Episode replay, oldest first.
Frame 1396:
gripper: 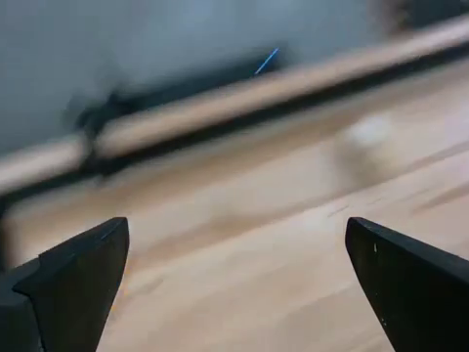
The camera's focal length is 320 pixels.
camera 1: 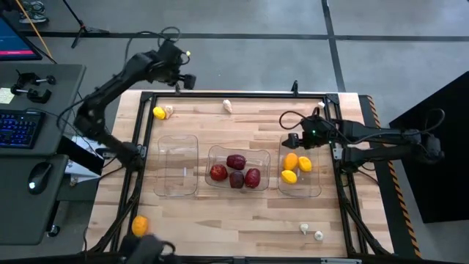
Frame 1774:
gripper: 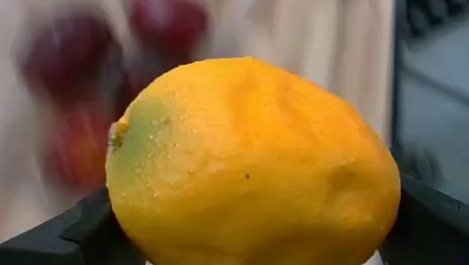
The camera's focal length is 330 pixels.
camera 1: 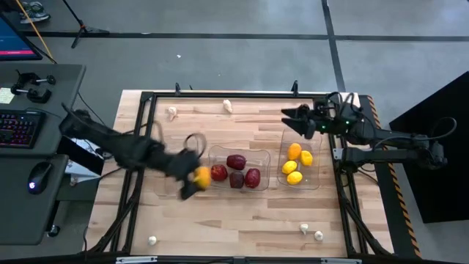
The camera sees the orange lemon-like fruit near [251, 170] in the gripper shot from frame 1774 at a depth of 65 millimetres.
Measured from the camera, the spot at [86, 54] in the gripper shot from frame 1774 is 253 millimetres away.
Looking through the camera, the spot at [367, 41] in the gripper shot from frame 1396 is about 369 millimetres away.
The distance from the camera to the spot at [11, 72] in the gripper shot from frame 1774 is 285 millimetres.
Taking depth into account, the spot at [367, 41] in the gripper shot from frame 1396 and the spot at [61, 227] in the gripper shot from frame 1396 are 382 millimetres apart.
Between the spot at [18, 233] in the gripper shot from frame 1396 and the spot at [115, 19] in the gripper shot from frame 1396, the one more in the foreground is the spot at [18, 233] in the gripper shot from frame 1396.
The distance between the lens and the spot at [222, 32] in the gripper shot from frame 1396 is 355 millimetres.
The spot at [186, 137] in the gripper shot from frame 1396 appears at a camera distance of 306 millimetres.
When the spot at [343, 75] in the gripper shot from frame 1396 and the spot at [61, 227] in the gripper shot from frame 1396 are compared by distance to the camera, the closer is the spot at [61, 227] in the gripper shot from frame 1396.
